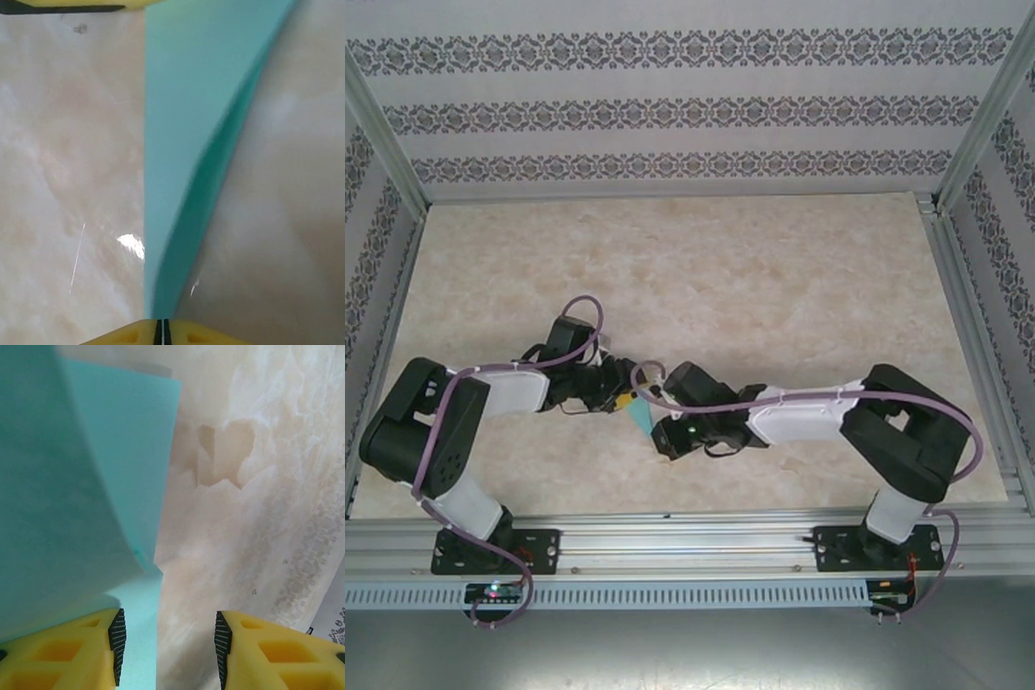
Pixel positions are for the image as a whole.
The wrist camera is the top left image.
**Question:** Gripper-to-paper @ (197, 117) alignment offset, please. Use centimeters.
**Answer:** right by 1.0 centimetres, up by 5.1 centimetres

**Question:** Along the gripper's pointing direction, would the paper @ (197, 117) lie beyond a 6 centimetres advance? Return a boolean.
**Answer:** false

